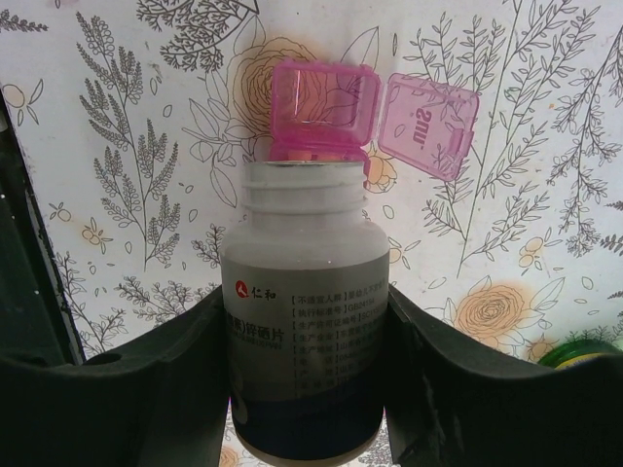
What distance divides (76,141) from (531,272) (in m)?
0.234

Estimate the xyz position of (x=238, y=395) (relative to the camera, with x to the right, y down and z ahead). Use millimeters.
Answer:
(-21, 45, 110)

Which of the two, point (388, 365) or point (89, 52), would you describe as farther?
point (89, 52)

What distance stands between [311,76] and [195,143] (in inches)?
2.24

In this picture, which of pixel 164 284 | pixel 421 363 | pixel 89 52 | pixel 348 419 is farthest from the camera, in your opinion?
pixel 164 284

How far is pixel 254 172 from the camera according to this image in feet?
0.321

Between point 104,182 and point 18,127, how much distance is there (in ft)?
0.121

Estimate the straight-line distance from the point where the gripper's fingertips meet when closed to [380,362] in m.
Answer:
0.046

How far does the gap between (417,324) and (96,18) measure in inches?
5.94

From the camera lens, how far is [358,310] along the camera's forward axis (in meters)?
0.099

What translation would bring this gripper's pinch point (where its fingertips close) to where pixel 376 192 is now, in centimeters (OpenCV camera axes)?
(3.2, -4.1, 3.1)

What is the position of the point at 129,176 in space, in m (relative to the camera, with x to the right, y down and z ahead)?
(-0.080, -0.027, 0.167)

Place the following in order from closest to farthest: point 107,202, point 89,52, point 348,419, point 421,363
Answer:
point 421,363 < point 348,419 < point 89,52 < point 107,202

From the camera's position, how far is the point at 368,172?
0.172 m

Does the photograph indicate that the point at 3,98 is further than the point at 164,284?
No

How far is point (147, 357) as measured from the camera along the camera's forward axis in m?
0.075

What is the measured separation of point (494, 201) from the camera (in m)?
0.187

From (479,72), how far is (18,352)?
27.5 centimetres

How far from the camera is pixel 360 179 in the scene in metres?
0.104

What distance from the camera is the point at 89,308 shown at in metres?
0.201

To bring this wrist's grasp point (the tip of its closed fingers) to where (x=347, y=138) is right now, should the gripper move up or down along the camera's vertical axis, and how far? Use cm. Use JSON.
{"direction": "up", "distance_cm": 5.8}

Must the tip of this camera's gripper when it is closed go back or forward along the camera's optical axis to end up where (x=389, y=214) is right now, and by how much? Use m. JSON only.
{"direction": "forward", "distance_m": 0.037}

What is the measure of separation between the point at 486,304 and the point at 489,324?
0.056 ft

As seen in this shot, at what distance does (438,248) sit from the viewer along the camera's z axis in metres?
0.199

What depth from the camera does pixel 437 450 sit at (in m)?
0.074

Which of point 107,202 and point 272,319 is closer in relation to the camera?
point 272,319

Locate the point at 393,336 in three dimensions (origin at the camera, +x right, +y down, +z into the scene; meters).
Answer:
(0.024, 0.029, 0.112)
